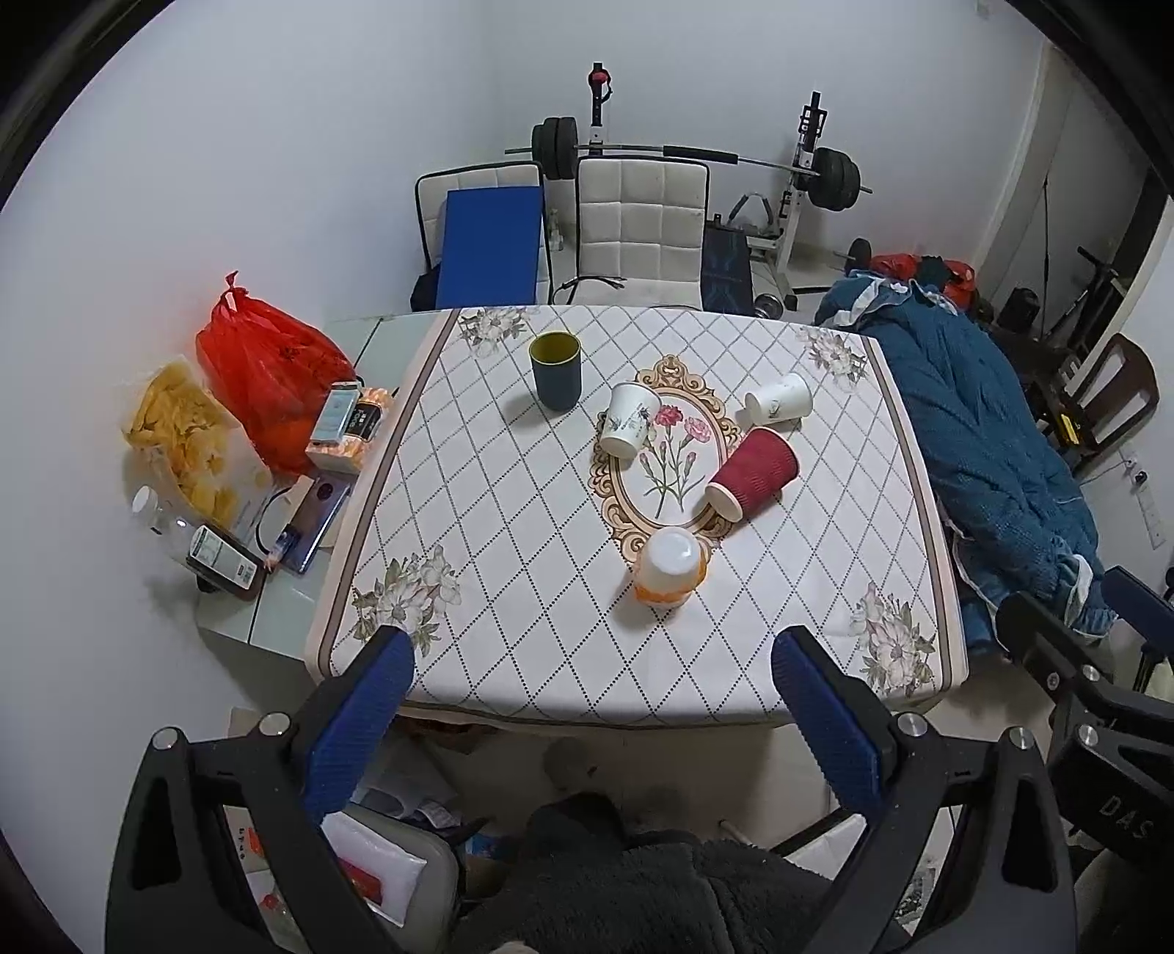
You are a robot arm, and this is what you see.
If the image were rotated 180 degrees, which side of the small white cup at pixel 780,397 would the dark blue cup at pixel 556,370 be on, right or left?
Right
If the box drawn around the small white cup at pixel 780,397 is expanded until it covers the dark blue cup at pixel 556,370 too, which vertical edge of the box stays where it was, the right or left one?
Right
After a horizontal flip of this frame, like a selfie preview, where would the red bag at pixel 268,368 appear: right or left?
Right
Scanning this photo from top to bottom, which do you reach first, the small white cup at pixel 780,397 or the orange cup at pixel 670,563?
The small white cup
